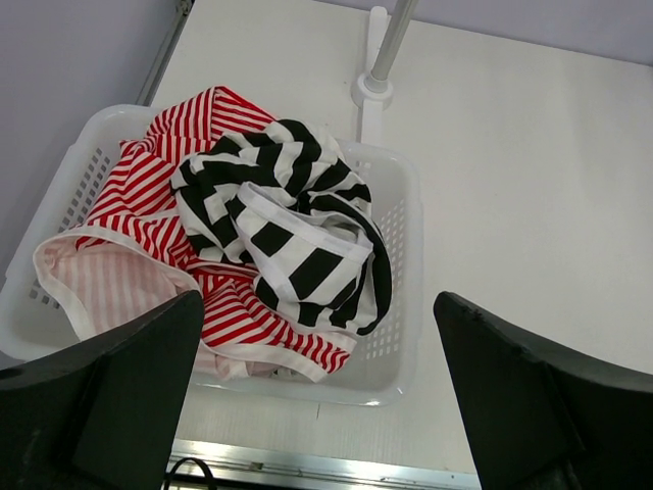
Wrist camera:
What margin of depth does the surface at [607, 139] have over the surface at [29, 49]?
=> Around 10.4 inches
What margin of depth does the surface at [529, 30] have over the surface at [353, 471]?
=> Around 12.1 inches
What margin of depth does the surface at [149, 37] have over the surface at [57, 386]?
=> Around 21.4 inches
